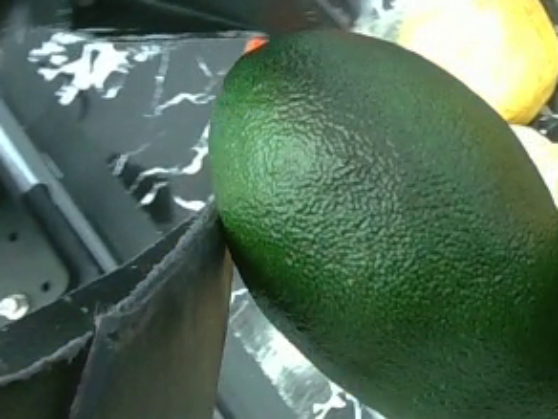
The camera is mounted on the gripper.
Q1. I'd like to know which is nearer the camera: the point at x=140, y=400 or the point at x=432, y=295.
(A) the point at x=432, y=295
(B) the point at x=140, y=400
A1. B

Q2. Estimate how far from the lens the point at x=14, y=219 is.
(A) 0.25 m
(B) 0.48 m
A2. B

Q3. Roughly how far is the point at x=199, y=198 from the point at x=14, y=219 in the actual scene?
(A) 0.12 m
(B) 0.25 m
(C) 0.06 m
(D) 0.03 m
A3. A

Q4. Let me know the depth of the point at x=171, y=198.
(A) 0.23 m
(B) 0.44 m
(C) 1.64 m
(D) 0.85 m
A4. B

